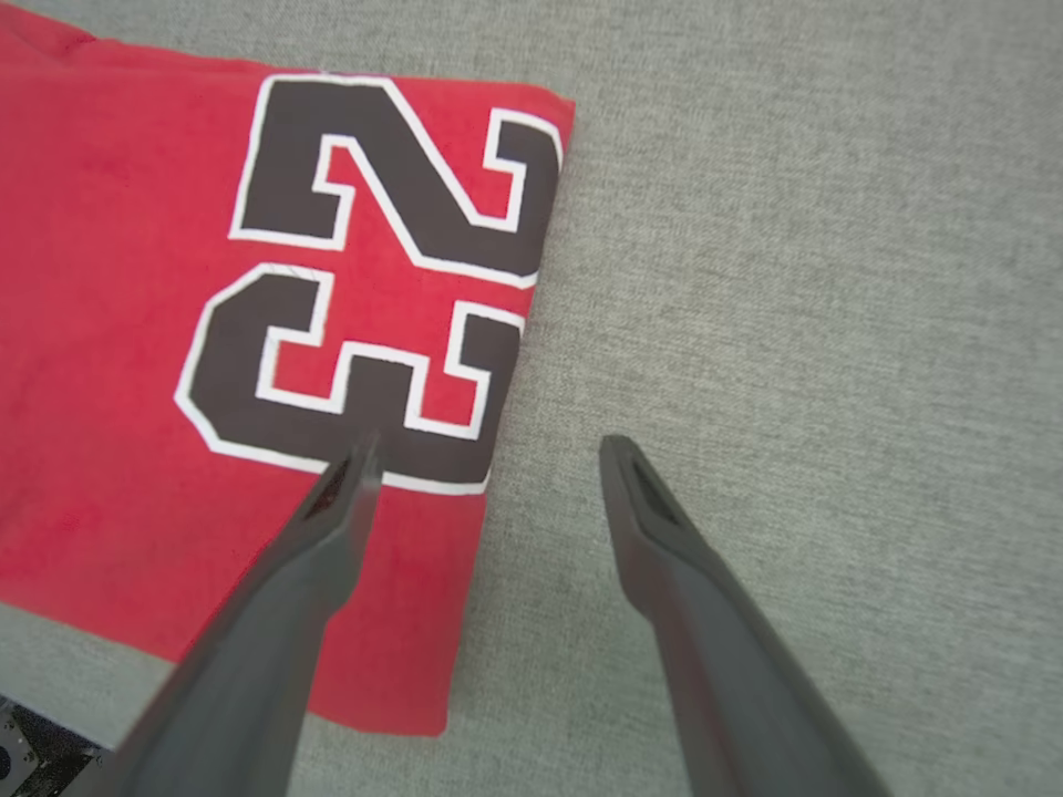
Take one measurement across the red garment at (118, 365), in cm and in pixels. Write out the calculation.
True span ≈ 15.5 cm
Edges: (65, 621), (184, 56)
Span in the image = √((184 − 65)² + (621 − 56)²) = 577 px
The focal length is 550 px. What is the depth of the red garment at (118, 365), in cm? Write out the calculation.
Depth = focal length × true span ÷ span in the image = 550 × 15.5 ÷ 577 = 14.8 cm
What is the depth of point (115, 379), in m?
0.128
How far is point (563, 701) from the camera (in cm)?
13.9
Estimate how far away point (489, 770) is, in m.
0.144
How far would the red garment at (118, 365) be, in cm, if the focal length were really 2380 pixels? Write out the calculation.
Depth = focal length × true span ÷ span in the image = 2380 × 15.5 ÷ 577 = 63.9 cm
